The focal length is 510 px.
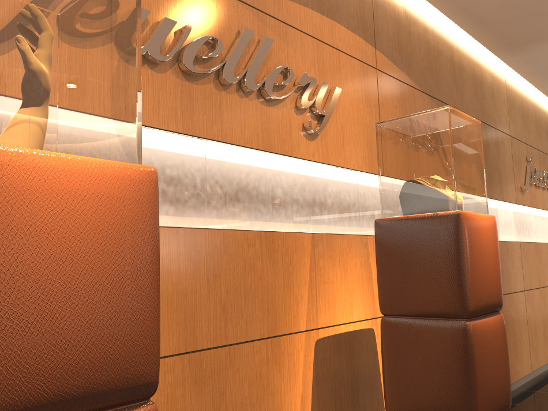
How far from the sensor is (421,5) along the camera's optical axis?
13.8 ft

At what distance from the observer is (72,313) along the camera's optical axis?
0.91 meters

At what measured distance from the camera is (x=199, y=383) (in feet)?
6.96

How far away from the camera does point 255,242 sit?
2.45 metres

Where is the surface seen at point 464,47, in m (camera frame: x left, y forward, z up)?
(-1.78, 4.81, 1.48)

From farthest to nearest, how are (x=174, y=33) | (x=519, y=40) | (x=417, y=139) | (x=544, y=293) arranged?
(x=544, y=293) > (x=519, y=40) > (x=417, y=139) > (x=174, y=33)

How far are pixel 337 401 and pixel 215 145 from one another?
61.1 inches

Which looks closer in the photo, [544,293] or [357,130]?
[357,130]

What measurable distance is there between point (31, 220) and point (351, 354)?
2.39 meters

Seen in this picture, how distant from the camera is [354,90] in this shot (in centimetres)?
327

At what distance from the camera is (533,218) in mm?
5920

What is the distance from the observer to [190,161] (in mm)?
2216

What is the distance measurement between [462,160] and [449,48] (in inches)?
96.9

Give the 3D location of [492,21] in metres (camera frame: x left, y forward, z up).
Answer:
(-1.88, 4.42, 1.59)

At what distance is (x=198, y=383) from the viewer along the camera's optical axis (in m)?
2.12

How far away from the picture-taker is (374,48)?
352 cm

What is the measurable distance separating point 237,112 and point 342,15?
1.27 metres

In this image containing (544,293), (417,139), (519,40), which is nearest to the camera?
(417,139)

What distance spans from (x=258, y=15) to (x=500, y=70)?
12.7ft

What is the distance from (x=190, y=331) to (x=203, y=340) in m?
0.09

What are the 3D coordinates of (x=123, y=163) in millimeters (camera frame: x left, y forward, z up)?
(307, 1039, 85)

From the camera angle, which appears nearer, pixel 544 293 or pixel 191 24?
pixel 191 24

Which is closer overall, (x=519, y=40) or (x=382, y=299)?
(x=382, y=299)
